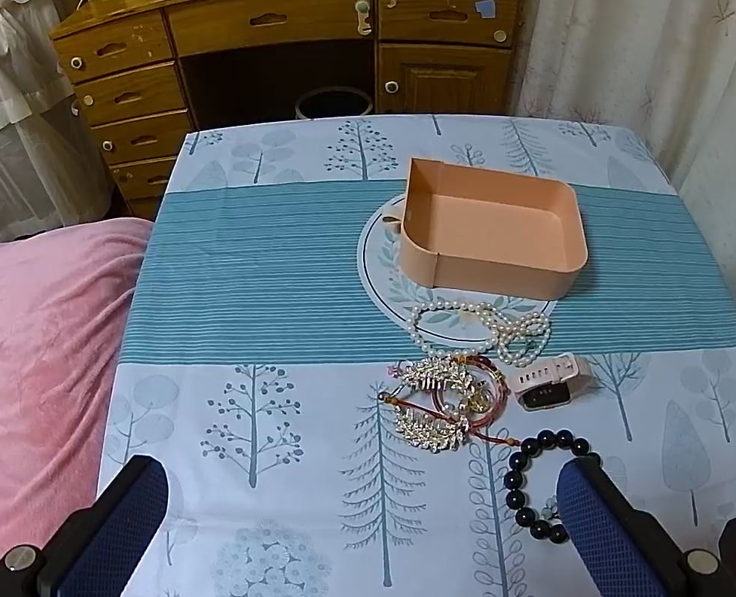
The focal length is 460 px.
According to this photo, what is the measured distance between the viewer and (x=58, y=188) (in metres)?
1.121

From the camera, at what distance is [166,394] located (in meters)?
0.371

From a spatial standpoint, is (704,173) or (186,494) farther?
(704,173)

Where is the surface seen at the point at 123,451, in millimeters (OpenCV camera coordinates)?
(-208, 127, 339)

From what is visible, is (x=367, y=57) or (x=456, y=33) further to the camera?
(x=367, y=57)

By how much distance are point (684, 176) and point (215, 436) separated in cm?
65.4

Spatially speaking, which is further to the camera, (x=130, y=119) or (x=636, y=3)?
(x=130, y=119)

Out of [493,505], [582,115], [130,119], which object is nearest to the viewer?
[493,505]

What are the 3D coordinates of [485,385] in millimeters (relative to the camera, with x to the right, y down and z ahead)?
(98, 71, 372)

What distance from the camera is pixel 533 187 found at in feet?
1.526

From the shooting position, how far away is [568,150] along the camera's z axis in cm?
55.8

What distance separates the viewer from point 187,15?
88.8 centimetres

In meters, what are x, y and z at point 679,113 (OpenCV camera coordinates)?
(0.456, -0.280, 0.529)

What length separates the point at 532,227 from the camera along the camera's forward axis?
474mm

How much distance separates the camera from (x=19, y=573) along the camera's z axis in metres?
0.055

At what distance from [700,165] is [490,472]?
18.64 inches

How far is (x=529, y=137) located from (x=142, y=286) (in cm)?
51.0

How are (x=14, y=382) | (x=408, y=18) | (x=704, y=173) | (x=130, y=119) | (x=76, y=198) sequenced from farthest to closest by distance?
(x=76, y=198)
(x=130, y=119)
(x=408, y=18)
(x=14, y=382)
(x=704, y=173)

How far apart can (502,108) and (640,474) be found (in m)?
1.049

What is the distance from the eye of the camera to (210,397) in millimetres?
369

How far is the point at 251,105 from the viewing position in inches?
57.09

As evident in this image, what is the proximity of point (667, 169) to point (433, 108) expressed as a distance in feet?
2.277

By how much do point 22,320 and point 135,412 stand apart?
0.390 metres
